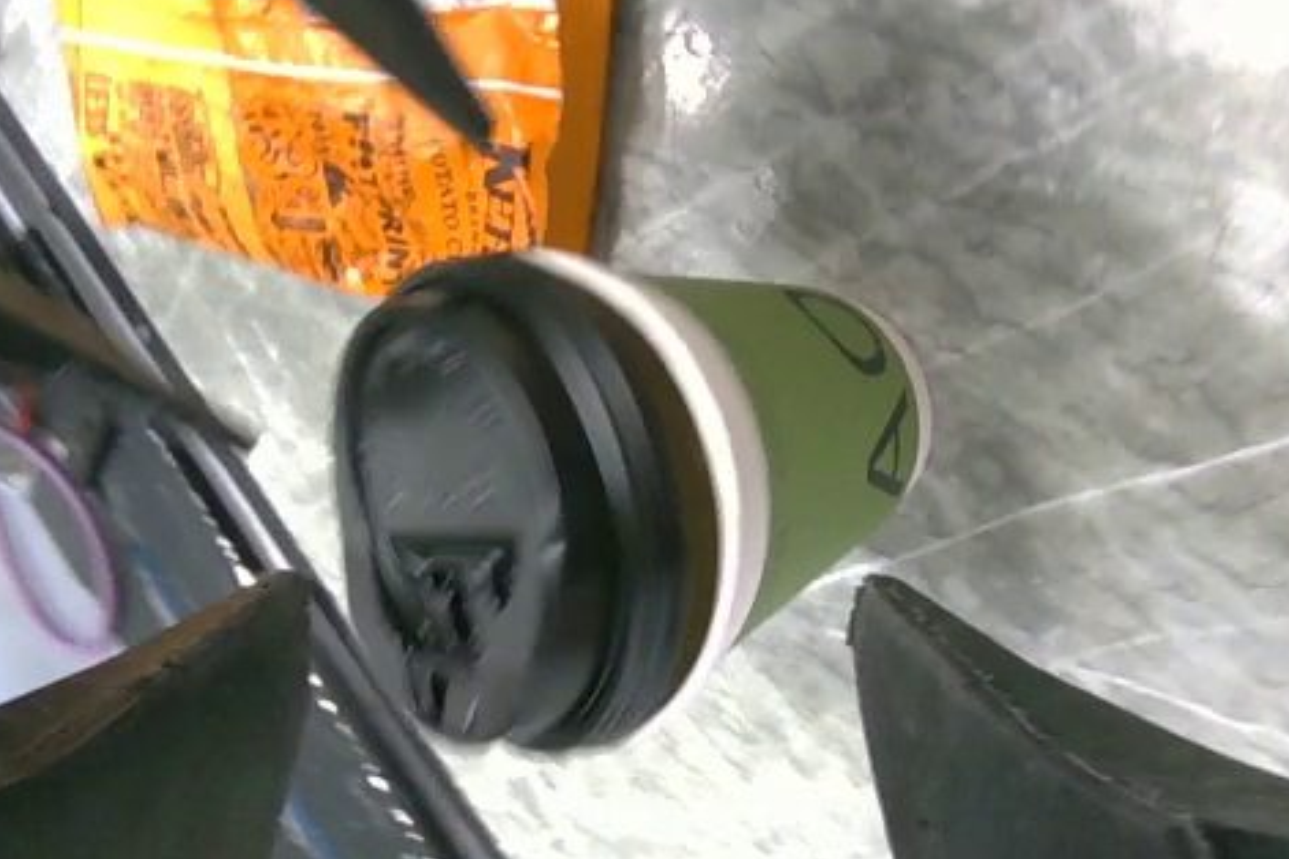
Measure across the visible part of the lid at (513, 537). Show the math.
Actual size ≈ 8.0 cm
Endpoints: (484, 258), (535, 747)
Size in the image = sqrt((535 - 484)^2 + (747 - 258)^2) = 492 px
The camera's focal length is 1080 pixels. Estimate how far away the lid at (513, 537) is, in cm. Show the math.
Depth = focal length * actual size / size in the image = 1080 * 8.0 / 492 = 17.6 cm
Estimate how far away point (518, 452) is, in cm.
16.3
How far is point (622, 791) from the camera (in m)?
0.34
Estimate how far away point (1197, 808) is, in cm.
7.1
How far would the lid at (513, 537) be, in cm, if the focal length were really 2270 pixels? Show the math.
Depth = focal length * actual size / size in the image = 2270 * 8.0 / 492 = 36.9 cm
